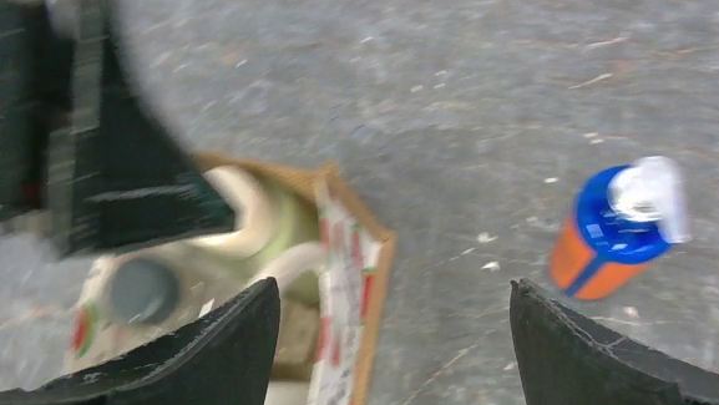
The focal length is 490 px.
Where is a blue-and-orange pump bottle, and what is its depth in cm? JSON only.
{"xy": [627, 218], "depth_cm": 24.1}
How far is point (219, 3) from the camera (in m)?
0.53
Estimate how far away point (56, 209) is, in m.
0.17
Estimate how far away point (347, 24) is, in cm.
49.3
